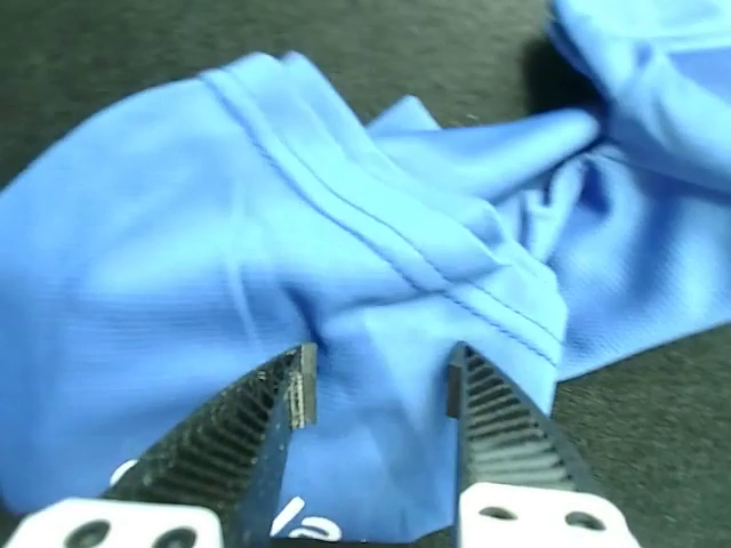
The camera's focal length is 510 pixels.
Estimate depth: pixel <175, 446>. Measure in centimeters. 9.0 cm.
Which is further into the scene, pixel <350, 63> or pixel <657, 288>? Pixel <350, 63>.
What is the depth value of the crumpled blue shirt near <287, 252>, in centimeters? 14.5 cm.
which one is more distant pixel <241, 412> or pixel <284, 333> Pixel <284, 333>.
Which one is farther, camera-wise: pixel <493, 473> or pixel <290, 236>? Pixel <290, 236>.
